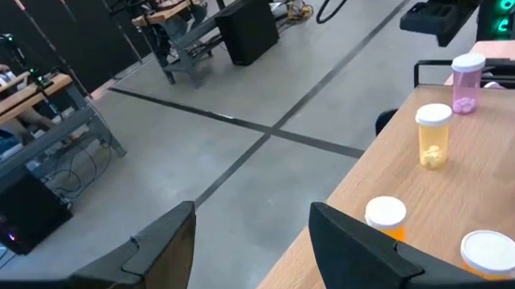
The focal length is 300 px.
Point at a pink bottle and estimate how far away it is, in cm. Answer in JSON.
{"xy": [468, 62], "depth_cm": 29.8}
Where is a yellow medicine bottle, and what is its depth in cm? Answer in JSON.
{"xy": [434, 114], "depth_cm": 26.4}
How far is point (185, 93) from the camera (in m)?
3.305
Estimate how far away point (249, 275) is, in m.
1.394
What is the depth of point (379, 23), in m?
2.737
